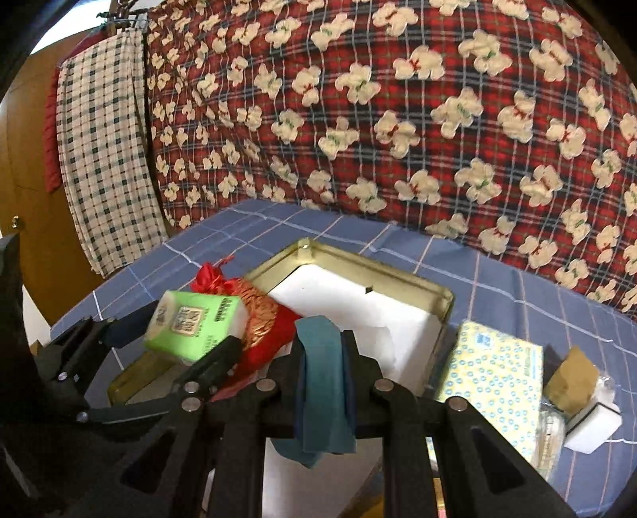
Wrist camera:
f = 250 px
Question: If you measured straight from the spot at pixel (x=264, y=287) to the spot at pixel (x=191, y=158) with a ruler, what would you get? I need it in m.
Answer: 0.632

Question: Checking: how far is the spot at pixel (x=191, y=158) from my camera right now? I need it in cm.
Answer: 64.0

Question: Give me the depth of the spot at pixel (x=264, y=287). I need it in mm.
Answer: 280

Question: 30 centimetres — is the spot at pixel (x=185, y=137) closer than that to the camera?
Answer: no

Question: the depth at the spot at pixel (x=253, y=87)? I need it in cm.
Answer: 38.0

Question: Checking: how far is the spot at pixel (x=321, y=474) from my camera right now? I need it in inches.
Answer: 5.2

